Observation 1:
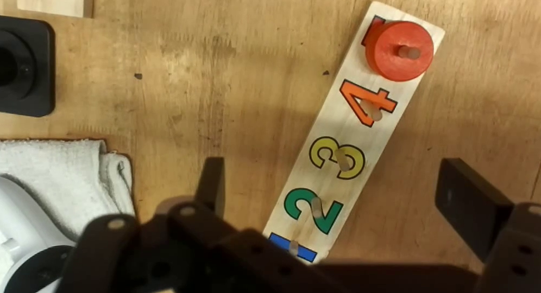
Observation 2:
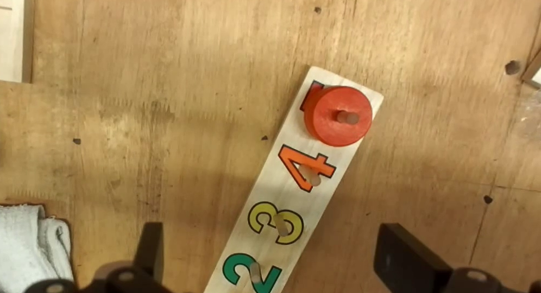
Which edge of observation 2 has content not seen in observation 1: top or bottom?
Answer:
Top.
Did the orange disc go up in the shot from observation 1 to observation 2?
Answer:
No.
